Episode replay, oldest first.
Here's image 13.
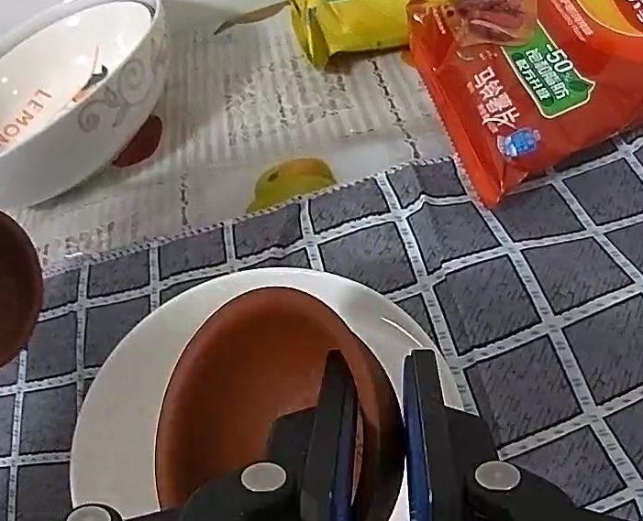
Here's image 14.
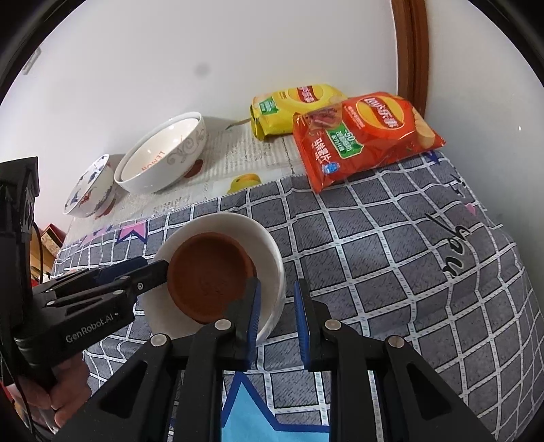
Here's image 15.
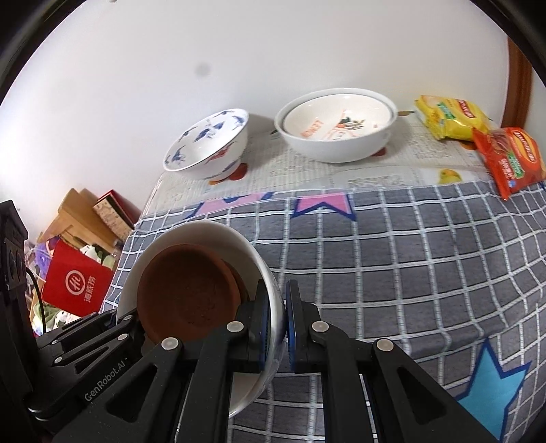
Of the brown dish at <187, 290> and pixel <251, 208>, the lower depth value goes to the brown dish at <187, 290>.
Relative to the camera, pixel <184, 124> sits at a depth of 414 mm.
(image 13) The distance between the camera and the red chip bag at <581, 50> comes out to 232 mm.
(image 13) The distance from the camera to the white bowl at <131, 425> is 181 mm.
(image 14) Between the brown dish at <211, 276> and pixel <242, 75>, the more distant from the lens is pixel <242, 75>.
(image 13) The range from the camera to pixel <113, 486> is 167 mm.
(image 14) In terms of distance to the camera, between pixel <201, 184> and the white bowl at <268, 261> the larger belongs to pixel <201, 184>.
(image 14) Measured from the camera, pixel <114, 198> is 386 mm away.
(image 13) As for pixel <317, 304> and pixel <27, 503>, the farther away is pixel <27, 503>.
